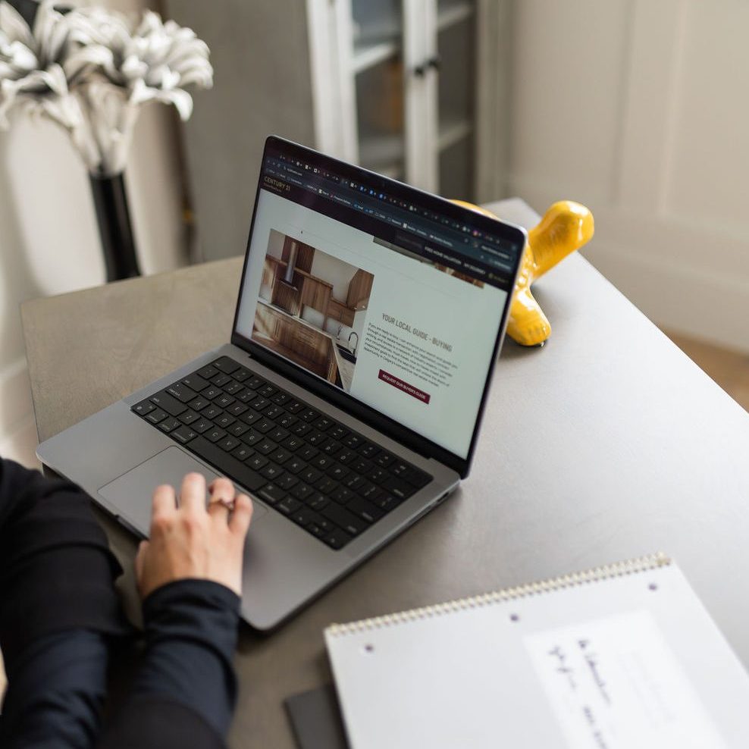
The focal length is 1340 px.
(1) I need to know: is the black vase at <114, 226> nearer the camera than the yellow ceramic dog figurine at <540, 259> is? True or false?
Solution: false
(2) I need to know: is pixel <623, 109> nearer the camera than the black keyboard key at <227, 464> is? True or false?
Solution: false
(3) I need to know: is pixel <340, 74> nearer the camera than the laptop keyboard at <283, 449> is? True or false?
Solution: false
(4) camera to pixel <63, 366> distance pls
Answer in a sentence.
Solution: The distance between the lens and pixel <63, 366> is 140.0 cm.
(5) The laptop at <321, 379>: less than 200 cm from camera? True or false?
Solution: true
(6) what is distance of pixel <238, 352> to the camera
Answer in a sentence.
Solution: The distance from the camera to pixel <238, 352> is 134.9 cm.
